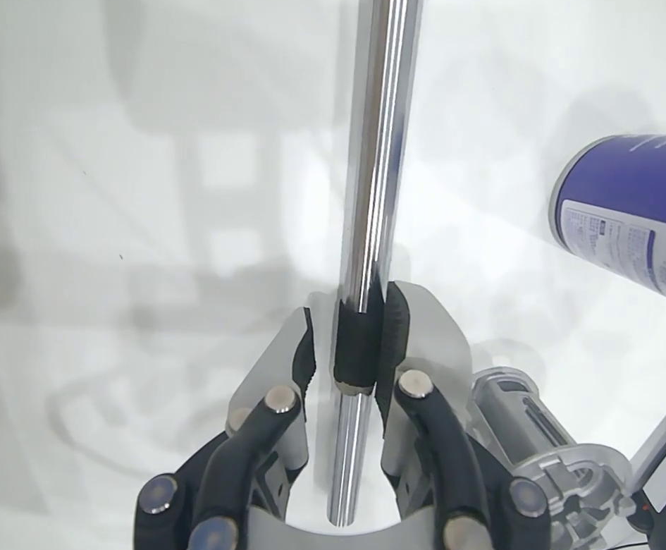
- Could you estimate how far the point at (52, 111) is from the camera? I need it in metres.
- The range from the camera to the point at (52, 111) is 0.107 m.
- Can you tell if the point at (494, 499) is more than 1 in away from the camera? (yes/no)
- Yes
